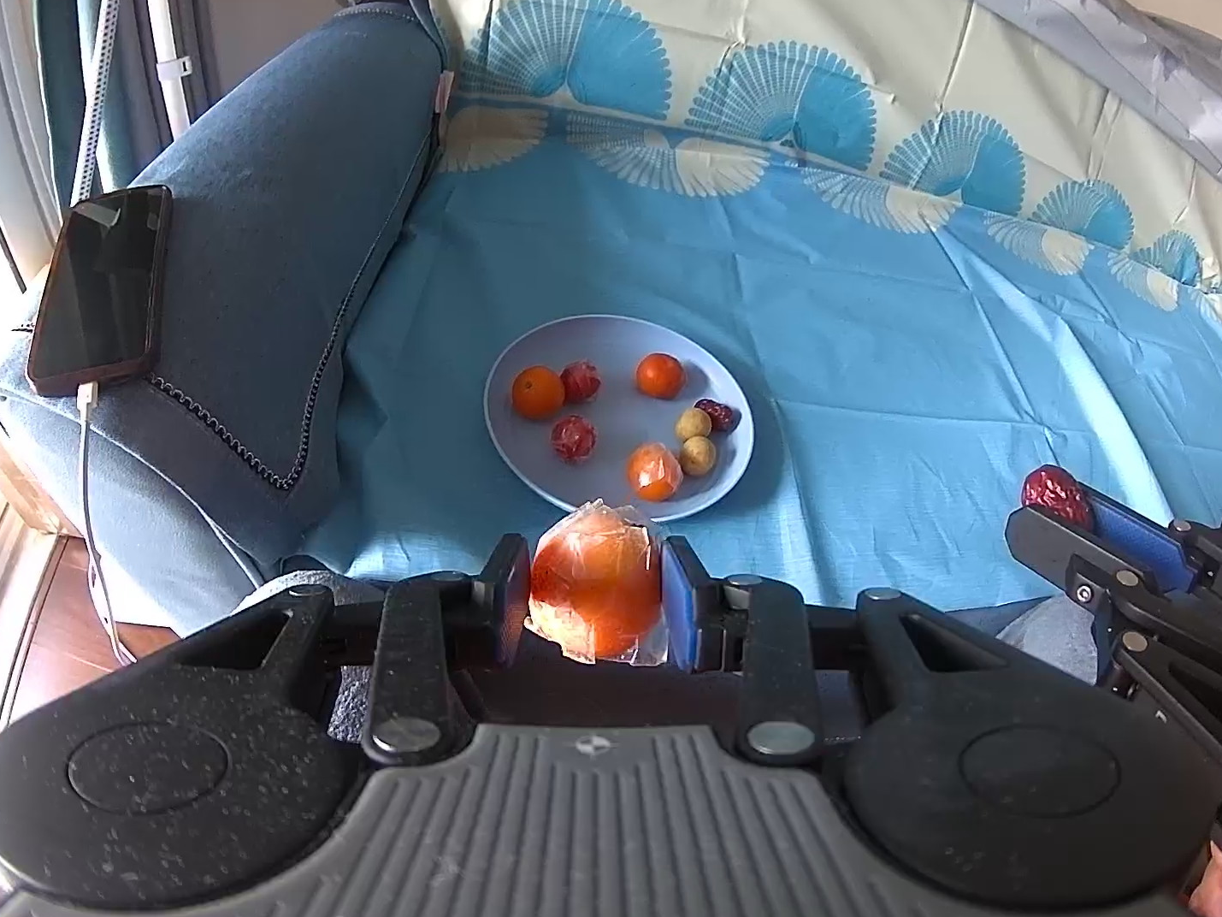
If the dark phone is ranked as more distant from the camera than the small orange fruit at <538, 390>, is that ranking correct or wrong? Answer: Wrong.
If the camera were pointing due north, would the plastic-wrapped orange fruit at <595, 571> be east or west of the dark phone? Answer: East.
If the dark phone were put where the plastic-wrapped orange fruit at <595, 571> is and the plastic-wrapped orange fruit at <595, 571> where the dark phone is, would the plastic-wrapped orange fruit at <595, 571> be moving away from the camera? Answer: Yes.
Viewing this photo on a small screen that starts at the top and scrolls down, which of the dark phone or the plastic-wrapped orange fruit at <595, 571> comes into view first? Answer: The dark phone.
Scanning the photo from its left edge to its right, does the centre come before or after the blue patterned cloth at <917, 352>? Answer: Before.
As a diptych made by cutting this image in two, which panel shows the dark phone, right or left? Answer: Left.
